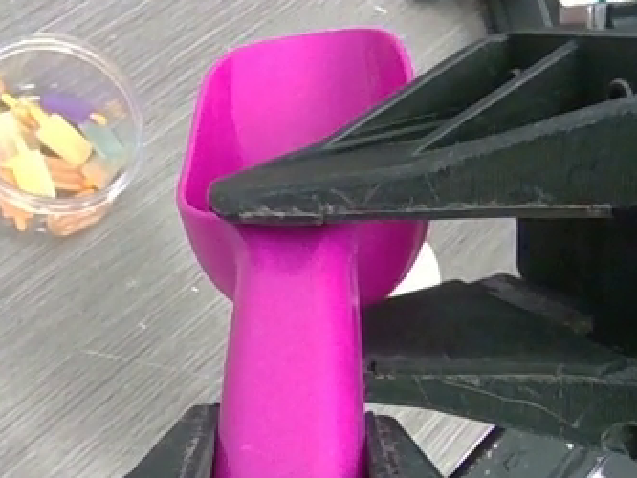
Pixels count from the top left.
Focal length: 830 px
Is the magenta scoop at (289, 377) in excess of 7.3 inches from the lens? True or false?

false

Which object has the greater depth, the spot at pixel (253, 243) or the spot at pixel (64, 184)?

the spot at pixel (64, 184)

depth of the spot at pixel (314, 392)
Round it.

5 inches

